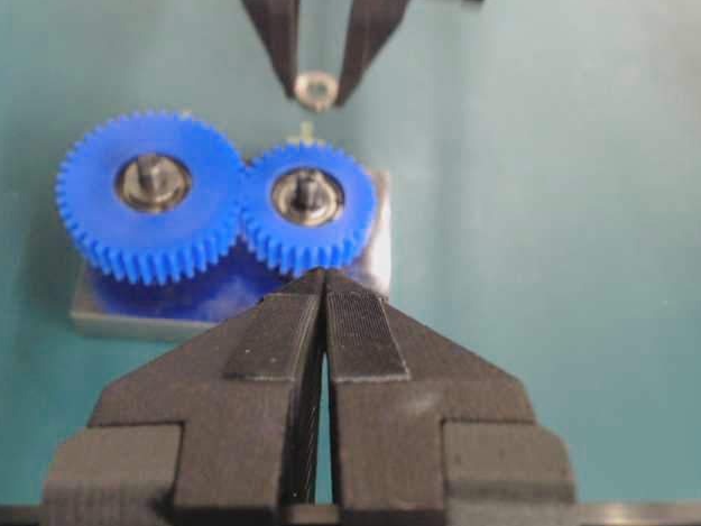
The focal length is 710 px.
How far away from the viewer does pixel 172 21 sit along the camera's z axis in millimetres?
437

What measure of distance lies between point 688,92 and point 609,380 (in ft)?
0.704

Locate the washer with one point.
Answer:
(316,90)

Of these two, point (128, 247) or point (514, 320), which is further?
point (514, 320)

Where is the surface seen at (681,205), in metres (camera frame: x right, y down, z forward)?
(0.188, -0.033, 0.407)

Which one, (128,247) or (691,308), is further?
(691,308)

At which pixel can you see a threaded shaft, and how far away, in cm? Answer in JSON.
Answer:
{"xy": [153, 172], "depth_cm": 29.9}

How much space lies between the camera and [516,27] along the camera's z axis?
0.468 meters

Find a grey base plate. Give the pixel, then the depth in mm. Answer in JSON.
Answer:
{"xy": [118, 315], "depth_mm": 318}

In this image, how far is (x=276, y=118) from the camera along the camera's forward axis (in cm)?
40.8

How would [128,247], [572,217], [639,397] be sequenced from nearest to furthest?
[128,247] → [639,397] → [572,217]

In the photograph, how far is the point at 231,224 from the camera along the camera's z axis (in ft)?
1.006

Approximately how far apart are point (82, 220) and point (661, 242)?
0.298 m

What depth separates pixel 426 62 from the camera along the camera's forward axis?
44.3 centimetres

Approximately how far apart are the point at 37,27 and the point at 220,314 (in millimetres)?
233

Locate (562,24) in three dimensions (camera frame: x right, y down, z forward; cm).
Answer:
(14.1, -15.9, 47.4)

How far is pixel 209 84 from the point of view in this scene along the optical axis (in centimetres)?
41.5

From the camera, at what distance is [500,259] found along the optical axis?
1.237ft

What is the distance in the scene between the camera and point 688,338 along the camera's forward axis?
14.37 inches

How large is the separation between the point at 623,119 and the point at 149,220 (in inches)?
11.57
